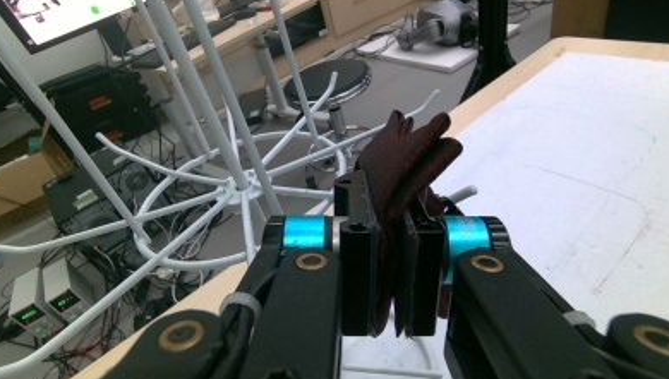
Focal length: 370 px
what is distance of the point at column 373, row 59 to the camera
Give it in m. around 2.62 meters
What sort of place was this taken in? A cluttered lab or workshop
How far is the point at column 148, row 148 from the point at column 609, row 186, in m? around 2.43 meters
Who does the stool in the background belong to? Can't tell from the photo
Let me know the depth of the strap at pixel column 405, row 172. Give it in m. around 0.10 meters
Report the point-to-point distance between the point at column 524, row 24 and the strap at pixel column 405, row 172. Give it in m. around 2.93 meters
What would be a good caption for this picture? A robotic gripper holds a dark glove beside a white-topped table and a pale metal rack.
